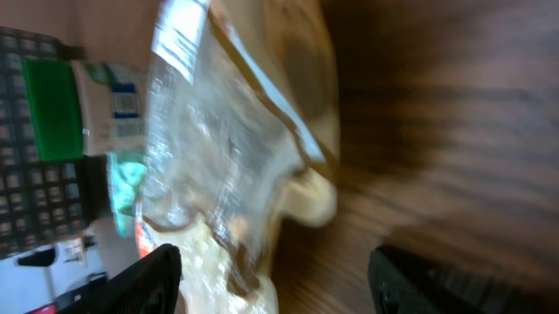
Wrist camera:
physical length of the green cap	0.061 m.
